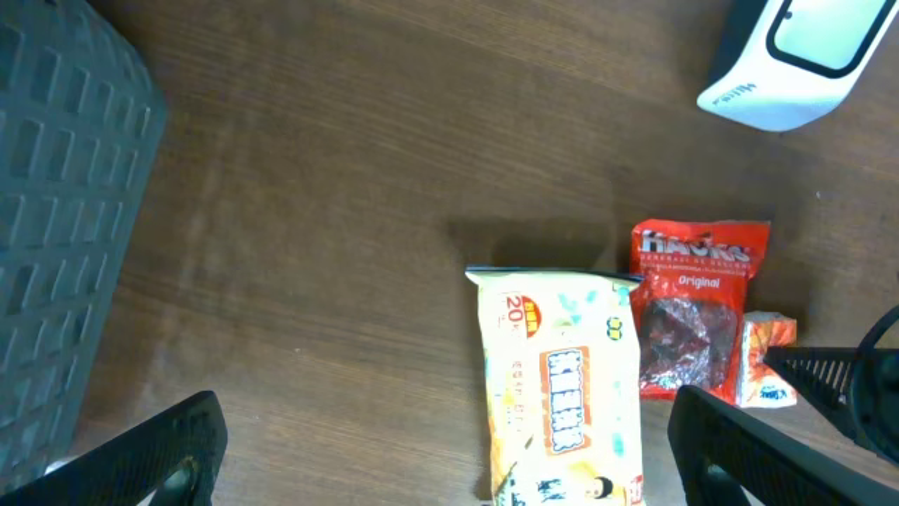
To reach the packet @ (554, 314), the hand has to go right.
The separation between the fingertips and the dark grid-walled bin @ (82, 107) measures 26 cm.
In the gripper's forward direction, the gap from the tips to the packet @ (554, 314) measures 22 cm.
